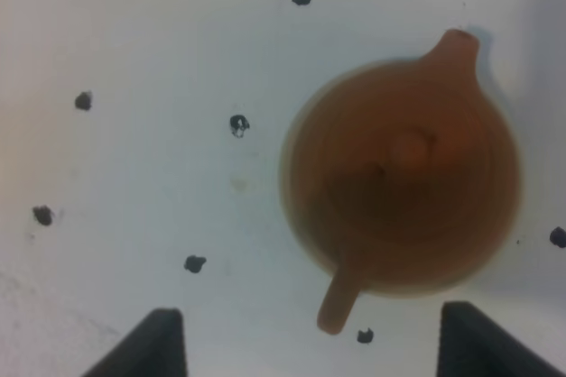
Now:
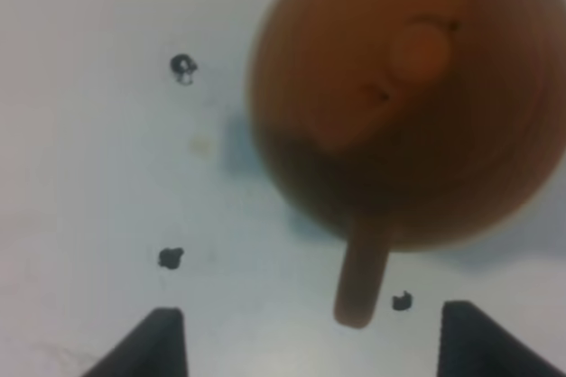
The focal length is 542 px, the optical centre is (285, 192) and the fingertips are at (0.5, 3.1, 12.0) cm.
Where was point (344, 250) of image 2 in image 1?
[335, 273]
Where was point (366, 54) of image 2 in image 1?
[376, 144]
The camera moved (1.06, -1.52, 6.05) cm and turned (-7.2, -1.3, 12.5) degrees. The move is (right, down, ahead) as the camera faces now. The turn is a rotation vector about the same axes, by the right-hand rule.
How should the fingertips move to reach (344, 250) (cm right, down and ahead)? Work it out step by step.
In image 1: (335, 273)
Lens distortion: small
With the camera's turn undone = (335, 273) rotated by (7.2, 1.3, -12.5) degrees = (356, 191)
Disparity in y = 191 - 250 = -59 px
Pixels from centre = 191 - 192 = -1 px
Depth = (focal length * move down - pixels from centre * move ahead) / disparity = (542 * (-1.52) - (-1) * 6.05) / (-59) = (-823.84 - (-6.05)) / (-59) = -817.79 / (-59) = 13.9 cm
Right of the camera = (x - centre x) * depth / focal length = (344 - 285) * 13.9 / 542 = 1.5 cm
Down from the camera = (y - centre y) * depth / focal length = (250 - 192) * 13.9 / 542 = 1.5 cm
Offset = (right, down, depth) - fingertips = (1.5, 1.5, 13.9) - (0.5, 3.1, 12.0) = (1.0, -1.6, 1.9) cm
If I closed now, would that point be between the fingertips? no
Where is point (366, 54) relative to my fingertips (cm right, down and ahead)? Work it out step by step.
In image 1: (376, 144)
Lens distortion: small
With the camera's turn undone = (376, 144) rotated by (7.2, 1.3, -12.5) degrees = (370, 54)
Disparity in x = 370 - 366 = 4 px, too small to triangulate
Depth ≈ 12.6 cm
Right of the camera = (x - centre x) * depth / focal length = (366 - 285) * 12.6 / 542 = 1.9 cm
Down from the camera = (y - centre y) * depth / focal length = (54 - 192) * 12.6 / 542 = -3.2 cm
Offset = (right, down, depth) - fingertips = (1.9, -3.2, 12.6) - (0.5, 3.1, 12.0) = (1.4, -6.3, 0.6) cm
If I closed now, would that point be between the fingertips? no
